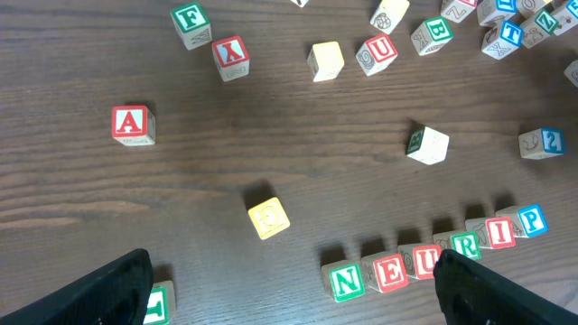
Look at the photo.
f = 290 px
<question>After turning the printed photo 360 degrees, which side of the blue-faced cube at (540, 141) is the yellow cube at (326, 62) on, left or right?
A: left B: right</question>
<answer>A</answer>
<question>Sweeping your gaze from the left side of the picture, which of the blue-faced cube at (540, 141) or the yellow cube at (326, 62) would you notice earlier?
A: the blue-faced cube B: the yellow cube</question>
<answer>B</answer>
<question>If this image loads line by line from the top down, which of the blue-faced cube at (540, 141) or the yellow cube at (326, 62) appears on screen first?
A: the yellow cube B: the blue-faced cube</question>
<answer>A</answer>
